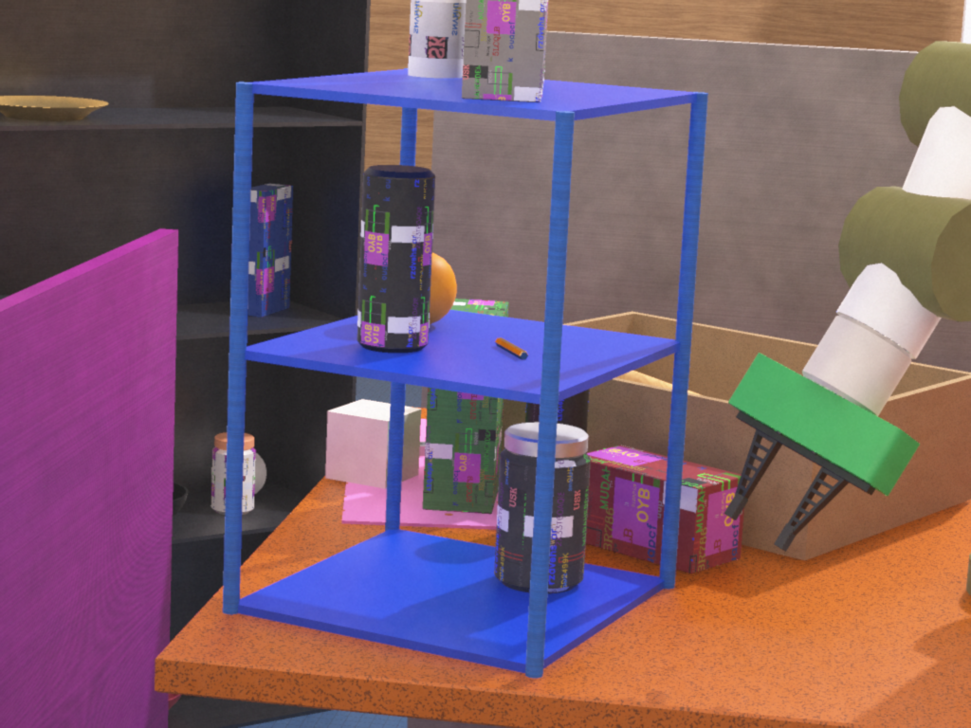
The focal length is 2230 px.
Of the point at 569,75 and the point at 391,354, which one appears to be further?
the point at 569,75

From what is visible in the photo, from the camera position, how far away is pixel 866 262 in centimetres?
159.9

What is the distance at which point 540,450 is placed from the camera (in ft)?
5.009

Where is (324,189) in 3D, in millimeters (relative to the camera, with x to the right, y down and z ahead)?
(-226, -246, 3141)

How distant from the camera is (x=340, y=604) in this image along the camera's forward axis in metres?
1.678

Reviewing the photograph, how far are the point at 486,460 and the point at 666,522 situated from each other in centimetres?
23.6

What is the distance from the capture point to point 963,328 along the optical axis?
2.540 m

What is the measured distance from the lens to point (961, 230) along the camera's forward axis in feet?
5.102

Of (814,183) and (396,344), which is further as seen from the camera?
(814,183)

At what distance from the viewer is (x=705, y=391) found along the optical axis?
2.266 meters

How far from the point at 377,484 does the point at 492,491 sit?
5.09 inches

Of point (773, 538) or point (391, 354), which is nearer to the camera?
point (391, 354)

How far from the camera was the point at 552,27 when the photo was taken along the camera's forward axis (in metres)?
5.261

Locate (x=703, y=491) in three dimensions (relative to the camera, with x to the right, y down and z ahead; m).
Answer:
(0.176, 0.103, 1.806)

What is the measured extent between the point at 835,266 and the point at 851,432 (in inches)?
39.55

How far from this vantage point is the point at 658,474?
72.40 inches

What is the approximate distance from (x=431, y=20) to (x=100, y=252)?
1458mm
